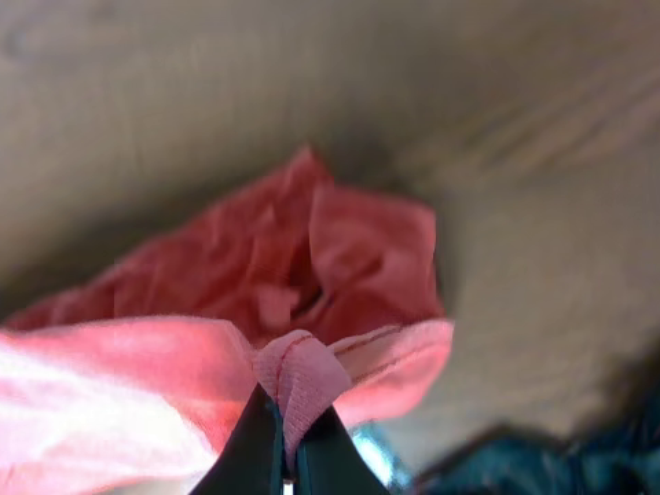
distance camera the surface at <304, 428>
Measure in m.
The camera is 0.070m from the surface at <304, 428>.
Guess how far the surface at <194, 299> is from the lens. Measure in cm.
34.8cm, roughly.
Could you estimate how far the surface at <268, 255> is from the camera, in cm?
34.6cm from the camera.
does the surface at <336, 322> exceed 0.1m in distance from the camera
yes
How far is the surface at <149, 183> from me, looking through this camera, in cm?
Depth: 37.5cm.
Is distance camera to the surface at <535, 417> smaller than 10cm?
no
